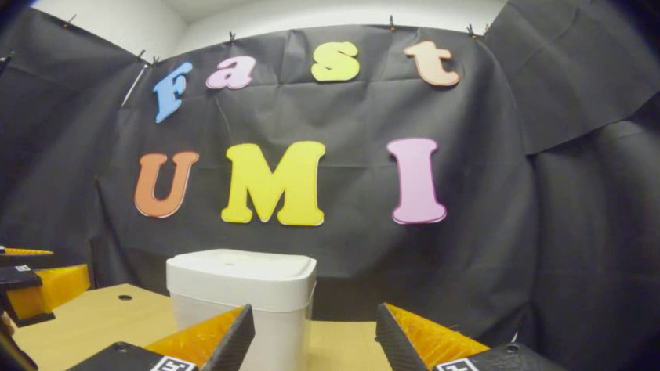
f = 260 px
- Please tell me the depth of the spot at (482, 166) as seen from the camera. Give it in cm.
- 70.5 cm.
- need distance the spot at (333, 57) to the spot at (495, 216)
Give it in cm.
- 90.5 cm.
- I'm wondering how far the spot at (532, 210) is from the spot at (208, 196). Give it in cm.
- 112.4 cm.
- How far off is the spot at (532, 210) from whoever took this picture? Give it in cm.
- 62.3 cm.
